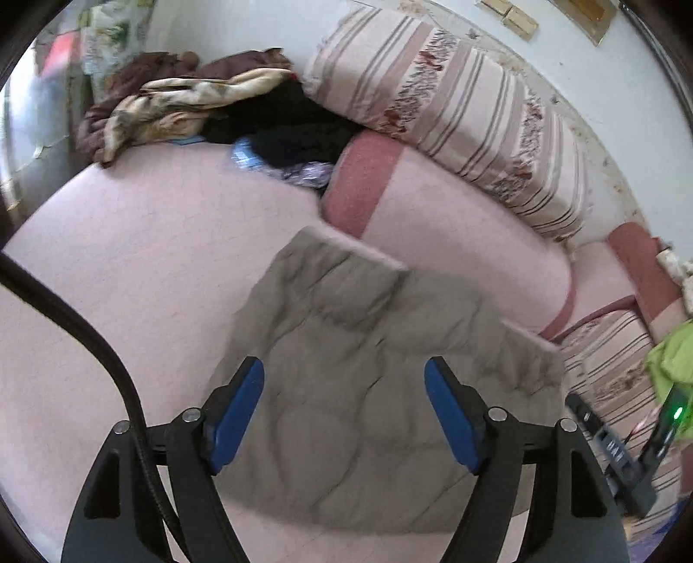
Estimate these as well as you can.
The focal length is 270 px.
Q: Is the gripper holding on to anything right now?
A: No, its jaws are open and nothing is held between them.
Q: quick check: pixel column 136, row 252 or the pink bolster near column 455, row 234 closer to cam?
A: pixel column 136, row 252
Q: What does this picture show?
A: A black gripper with blue pads reaches over a crumpled grey cloth on a pink upholstered seat, with a striped cushion and a pile of dark fabrics behind it.
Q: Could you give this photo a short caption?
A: Open gripper above a grey cloth on a pink sofa
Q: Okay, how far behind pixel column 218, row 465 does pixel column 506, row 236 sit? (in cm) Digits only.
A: 48.7
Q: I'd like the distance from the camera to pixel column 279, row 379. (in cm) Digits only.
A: 25.8
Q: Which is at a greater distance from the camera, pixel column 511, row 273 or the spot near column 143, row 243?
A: pixel column 511, row 273
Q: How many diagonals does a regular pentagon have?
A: Five diagonals
